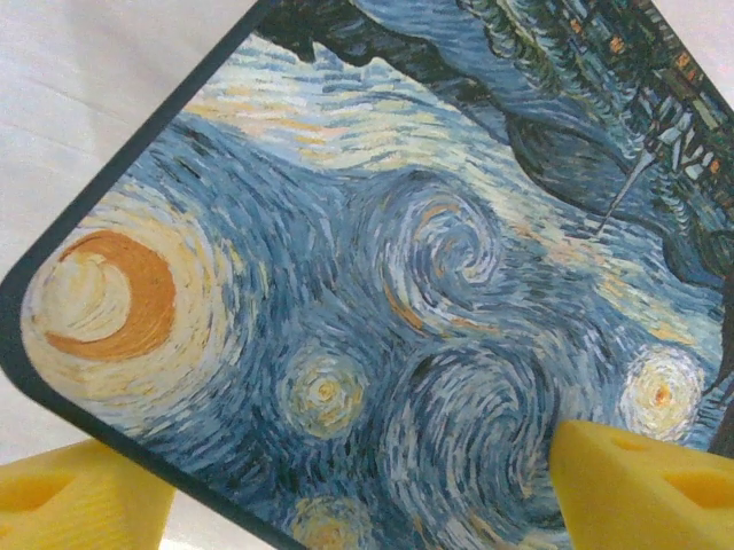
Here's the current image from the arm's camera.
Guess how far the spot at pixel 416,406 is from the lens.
Its depth is about 8.8 centimeters.
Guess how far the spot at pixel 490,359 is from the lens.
Its depth is about 9.2 centimeters.
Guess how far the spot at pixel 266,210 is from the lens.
Its depth is about 7.9 centimeters.
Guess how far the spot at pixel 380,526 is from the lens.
Its depth is about 8.6 centimeters.
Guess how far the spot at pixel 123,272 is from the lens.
Its depth is about 7.1 centimeters.
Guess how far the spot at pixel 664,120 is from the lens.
Its depth is about 10.5 centimeters.
